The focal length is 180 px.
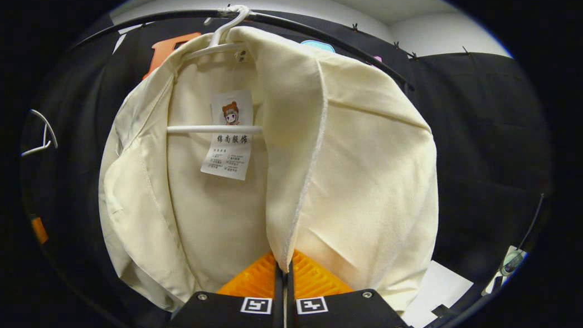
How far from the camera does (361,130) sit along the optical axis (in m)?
0.12

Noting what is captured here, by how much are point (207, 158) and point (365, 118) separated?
146 mm

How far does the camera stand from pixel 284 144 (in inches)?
4.23

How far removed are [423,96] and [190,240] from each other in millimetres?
1480

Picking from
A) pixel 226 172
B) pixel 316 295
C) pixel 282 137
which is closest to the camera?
pixel 316 295

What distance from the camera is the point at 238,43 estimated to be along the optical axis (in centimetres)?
13.2

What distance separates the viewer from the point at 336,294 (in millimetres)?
63

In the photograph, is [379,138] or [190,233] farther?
[190,233]

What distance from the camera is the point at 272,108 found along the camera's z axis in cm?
10.3

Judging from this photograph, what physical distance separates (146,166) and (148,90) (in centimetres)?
9.2

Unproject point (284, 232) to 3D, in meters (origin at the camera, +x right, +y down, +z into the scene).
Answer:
(-0.004, 0.048, 0.102)

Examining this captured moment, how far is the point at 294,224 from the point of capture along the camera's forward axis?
99 mm

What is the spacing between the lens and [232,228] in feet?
0.52

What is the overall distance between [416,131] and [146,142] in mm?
243

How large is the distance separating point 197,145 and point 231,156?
0.04 meters

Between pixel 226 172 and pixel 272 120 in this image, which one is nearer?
pixel 272 120

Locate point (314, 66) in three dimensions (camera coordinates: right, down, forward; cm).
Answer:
(1.3, -5.9, 8.1)

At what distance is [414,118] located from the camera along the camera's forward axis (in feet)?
0.34

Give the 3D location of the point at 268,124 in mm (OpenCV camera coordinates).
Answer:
(-15, -29, 112)

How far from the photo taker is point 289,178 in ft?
0.34

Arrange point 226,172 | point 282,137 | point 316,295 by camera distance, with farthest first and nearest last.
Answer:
point 226,172
point 282,137
point 316,295

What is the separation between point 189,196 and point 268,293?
14.2cm

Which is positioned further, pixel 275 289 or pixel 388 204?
pixel 388 204
